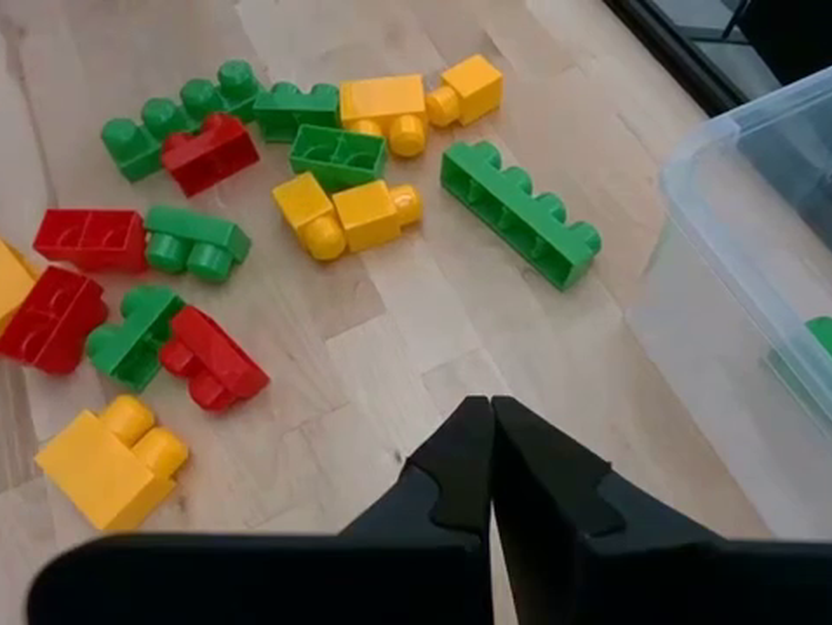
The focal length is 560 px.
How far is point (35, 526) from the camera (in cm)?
32.8
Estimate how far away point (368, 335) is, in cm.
37.5
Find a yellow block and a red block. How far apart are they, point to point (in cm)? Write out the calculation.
Yellow block: at (110, 460), depth ≈ 31.5 cm
Red block: at (202, 357), depth ≈ 33.9 cm
Offset in the image plane ≈ 7.1 cm
Depth offset = 33.9 - 31.5 = 2.4 cm
Total distance = sqrt(offset in the image plane^2 + depth offset^2) = sqrt(7.1^2 + 2.4^2) = 7.5 cm
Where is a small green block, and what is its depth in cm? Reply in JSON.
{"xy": [342, 155], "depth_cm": 39.9}
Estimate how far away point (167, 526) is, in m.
0.328
